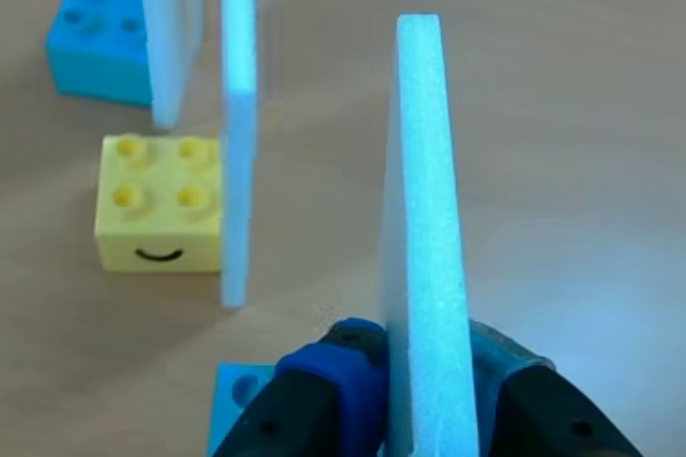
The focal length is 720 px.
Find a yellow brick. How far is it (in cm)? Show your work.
Position in the image: (156, 203)
Edge pixels: (157, 136), (157, 273)
Size in pixels = 273 - 136 = 137 px
Physical size ≈ 3.5 cm
Distance from the camera = focal length * physical size / size in pixels = 720 * 3.5 / 137 = 18.4 cm
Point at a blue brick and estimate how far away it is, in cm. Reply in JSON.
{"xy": [96, 41], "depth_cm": 20.3}
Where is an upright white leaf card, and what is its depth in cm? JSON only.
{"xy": [425, 233], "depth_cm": 9.5}
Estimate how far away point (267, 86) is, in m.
0.231
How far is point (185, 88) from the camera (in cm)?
22.4
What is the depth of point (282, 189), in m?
0.214
